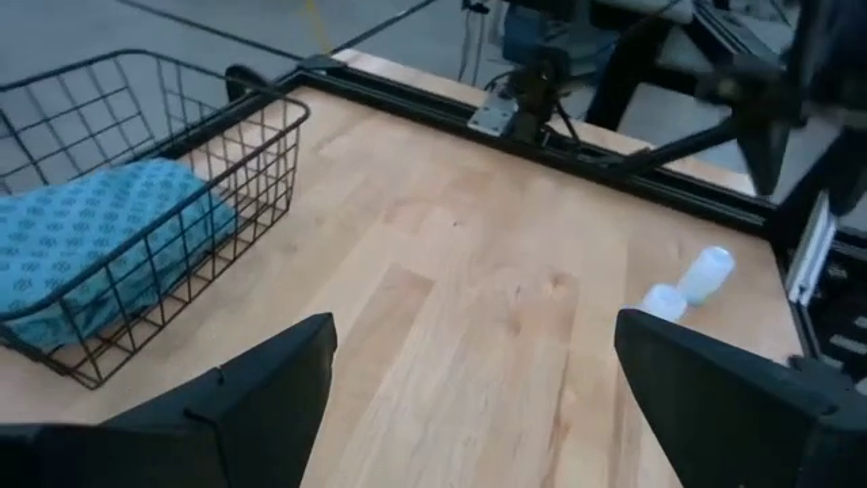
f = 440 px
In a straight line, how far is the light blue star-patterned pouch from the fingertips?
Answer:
0.362 m
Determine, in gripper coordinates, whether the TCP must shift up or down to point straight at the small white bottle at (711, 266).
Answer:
down
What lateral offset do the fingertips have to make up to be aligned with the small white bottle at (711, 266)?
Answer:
right: 0.269 m
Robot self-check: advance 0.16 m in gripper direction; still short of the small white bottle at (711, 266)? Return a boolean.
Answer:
true
